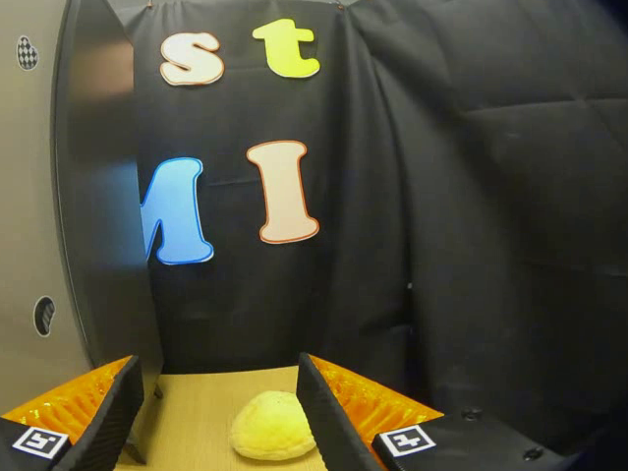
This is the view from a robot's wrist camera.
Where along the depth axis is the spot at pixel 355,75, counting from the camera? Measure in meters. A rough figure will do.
0.87 m.
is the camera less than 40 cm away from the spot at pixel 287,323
No.
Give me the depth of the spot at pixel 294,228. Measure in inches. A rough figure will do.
34 in.
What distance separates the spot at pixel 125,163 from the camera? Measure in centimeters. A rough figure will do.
49 cm.
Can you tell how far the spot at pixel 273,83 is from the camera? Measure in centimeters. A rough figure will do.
83 cm.
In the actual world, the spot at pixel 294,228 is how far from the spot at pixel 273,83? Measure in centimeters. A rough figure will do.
50 cm.
